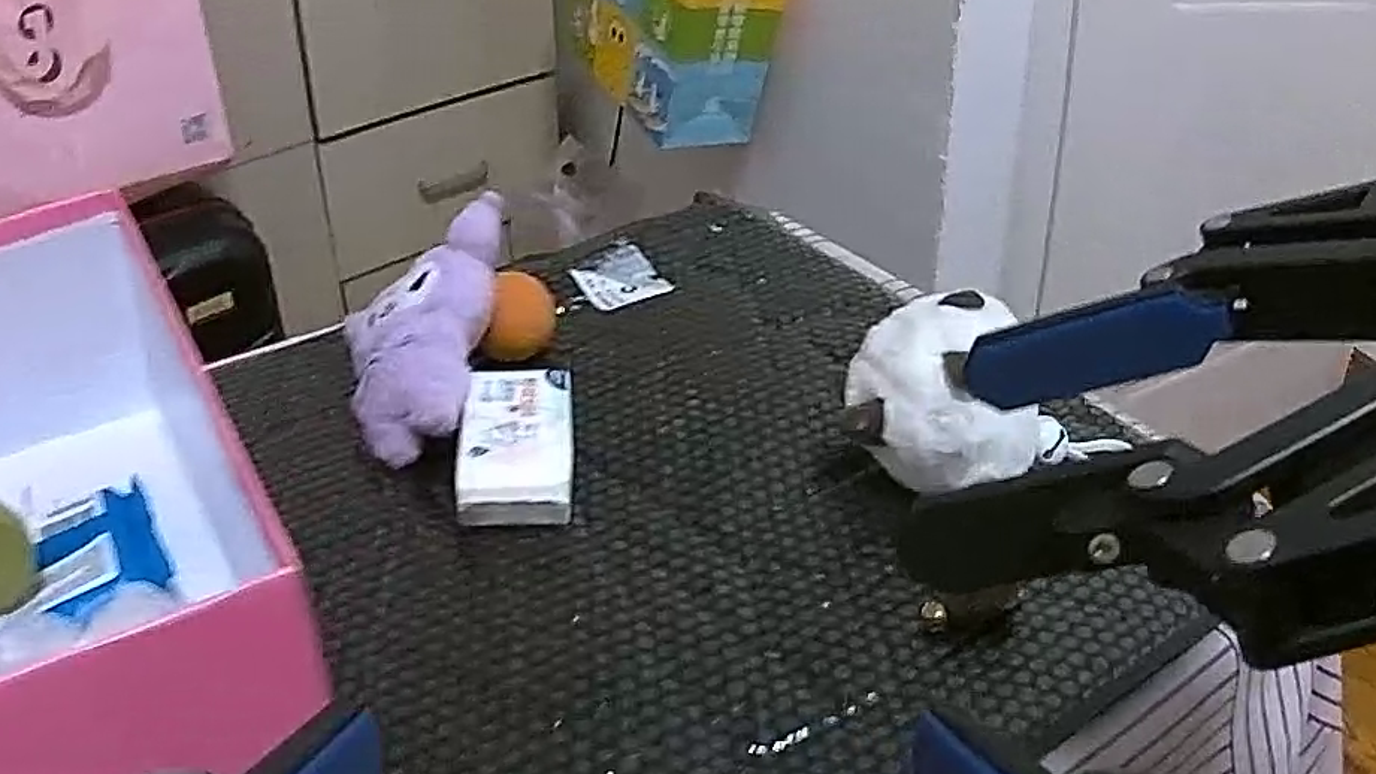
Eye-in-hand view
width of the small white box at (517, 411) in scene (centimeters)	4.3
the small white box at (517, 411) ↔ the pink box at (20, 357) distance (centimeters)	22.0
